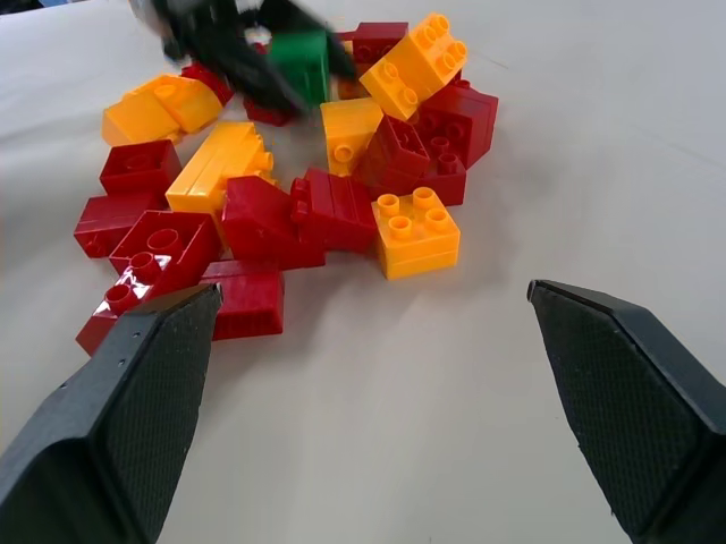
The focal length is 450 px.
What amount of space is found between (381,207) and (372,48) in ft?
0.380

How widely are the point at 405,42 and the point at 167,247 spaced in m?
0.146

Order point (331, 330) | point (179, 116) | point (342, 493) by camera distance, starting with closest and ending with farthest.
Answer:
point (342, 493) < point (331, 330) < point (179, 116)

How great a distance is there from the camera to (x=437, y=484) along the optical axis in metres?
0.135

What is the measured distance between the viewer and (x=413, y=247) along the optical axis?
0.612ft

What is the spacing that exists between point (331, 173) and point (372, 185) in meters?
0.024

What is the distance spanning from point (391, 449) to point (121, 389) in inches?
4.02

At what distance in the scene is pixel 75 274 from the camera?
8.42 inches

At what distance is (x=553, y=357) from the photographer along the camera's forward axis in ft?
0.310

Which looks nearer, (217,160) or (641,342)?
(641,342)

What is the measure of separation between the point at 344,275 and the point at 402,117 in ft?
0.285

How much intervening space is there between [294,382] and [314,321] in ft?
0.097

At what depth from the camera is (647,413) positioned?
6.5 centimetres

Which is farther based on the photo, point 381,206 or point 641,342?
point 381,206

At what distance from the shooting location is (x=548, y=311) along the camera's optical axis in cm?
9.6

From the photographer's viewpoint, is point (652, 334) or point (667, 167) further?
point (667, 167)

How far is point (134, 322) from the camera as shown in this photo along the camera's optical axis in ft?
0.243

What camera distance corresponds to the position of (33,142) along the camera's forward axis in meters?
0.314

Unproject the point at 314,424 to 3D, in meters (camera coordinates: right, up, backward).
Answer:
(-0.015, -0.053, -0.154)

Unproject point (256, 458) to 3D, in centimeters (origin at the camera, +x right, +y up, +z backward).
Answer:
(-3.3, -6.2, -14.8)

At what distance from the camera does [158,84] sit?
0.255 metres

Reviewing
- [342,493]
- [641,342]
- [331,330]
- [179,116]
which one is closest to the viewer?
[641,342]

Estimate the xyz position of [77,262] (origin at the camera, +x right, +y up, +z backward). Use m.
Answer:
(-0.139, 0.005, -0.221)
